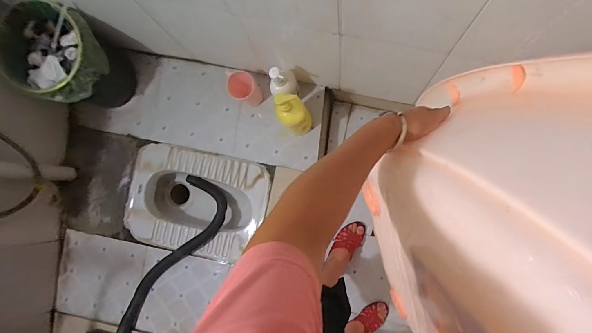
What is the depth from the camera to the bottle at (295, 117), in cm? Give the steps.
Opposite edges: (279, 93), (306, 133)
Actual size parallel to the image plane: about 14.2 cm
Size in the image = sqrt((306 - 279)^2 + (133 - 93)^2) = 48 px
Focal length: about 310 px
Depth = focal length * actual size / size in the image = 310 * 14.2 / 48 = 91.7 cm
